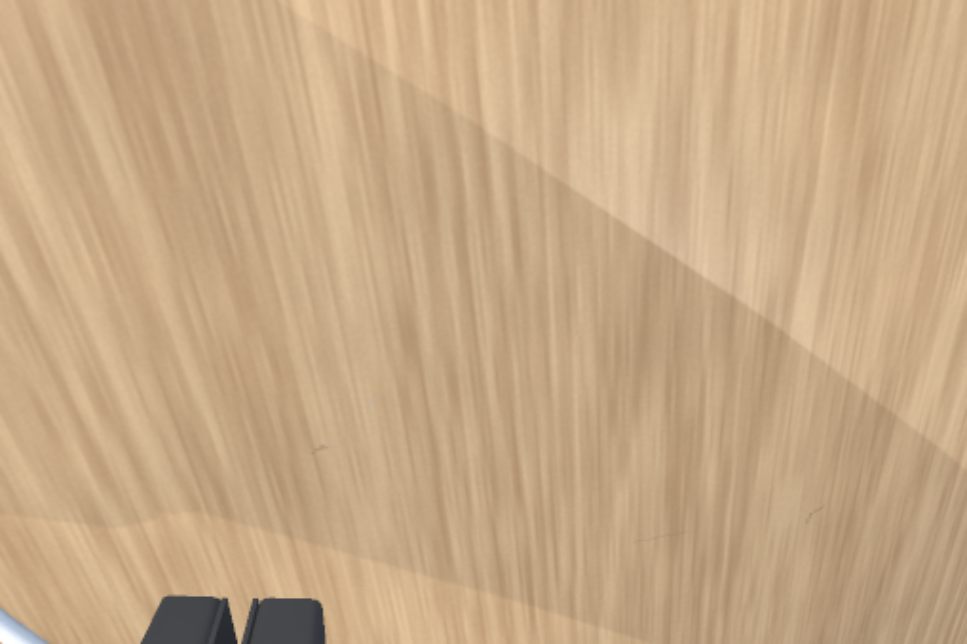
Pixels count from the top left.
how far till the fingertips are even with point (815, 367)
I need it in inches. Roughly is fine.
2 inches
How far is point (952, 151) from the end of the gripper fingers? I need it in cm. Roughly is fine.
13 centimetres
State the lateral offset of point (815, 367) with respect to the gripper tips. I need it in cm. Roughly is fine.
Right 10 centimetres
